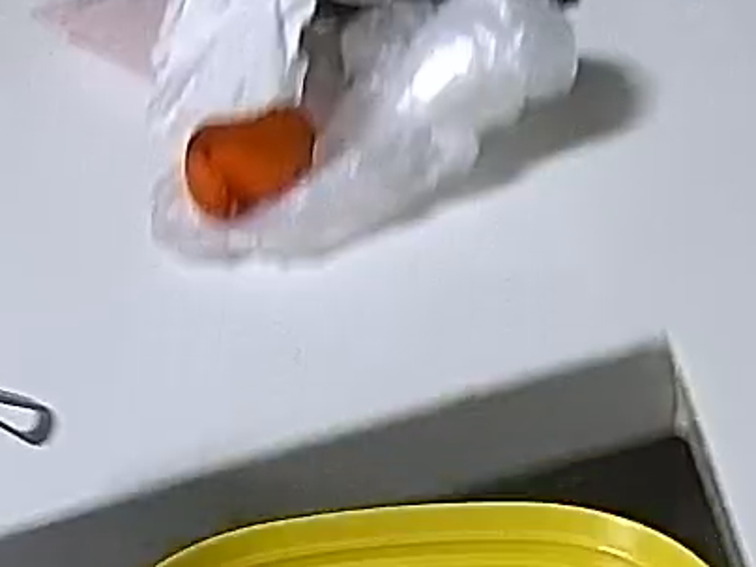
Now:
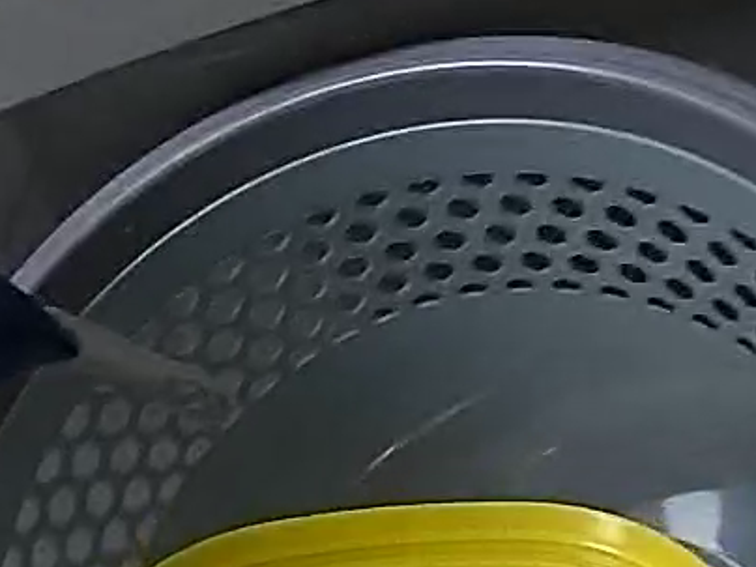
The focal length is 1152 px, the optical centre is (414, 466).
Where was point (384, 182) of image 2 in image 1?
out of view
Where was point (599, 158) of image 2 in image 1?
out of view
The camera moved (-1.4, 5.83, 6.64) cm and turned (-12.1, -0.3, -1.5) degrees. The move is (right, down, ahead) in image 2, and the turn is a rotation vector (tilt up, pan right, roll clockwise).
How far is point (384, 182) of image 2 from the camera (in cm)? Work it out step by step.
Same point in image 1: out of view, so can't triangulate
Depth ≈ 29.3 cm
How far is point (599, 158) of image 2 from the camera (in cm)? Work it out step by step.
Same point in image 1: out of view, so can't triangulate
Depth ≈ 26.5 cm
